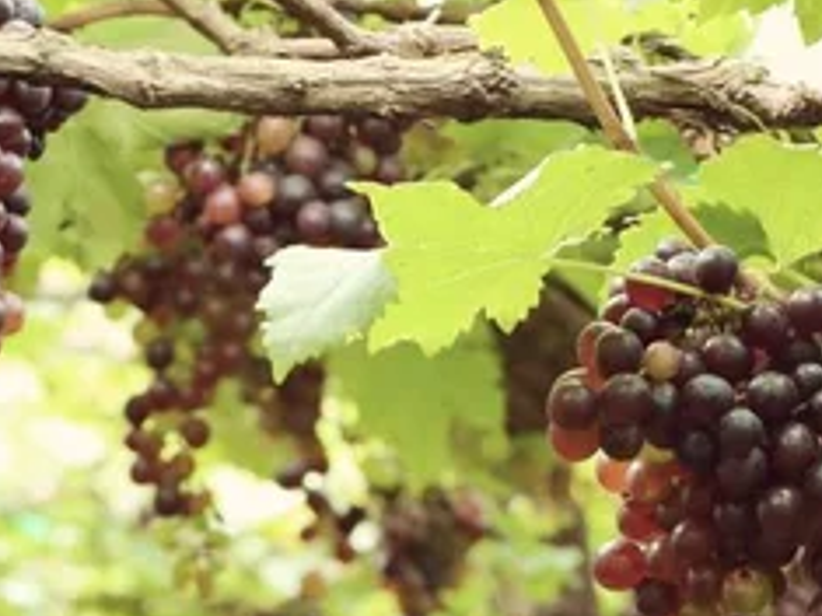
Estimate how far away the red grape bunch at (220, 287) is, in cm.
196.4
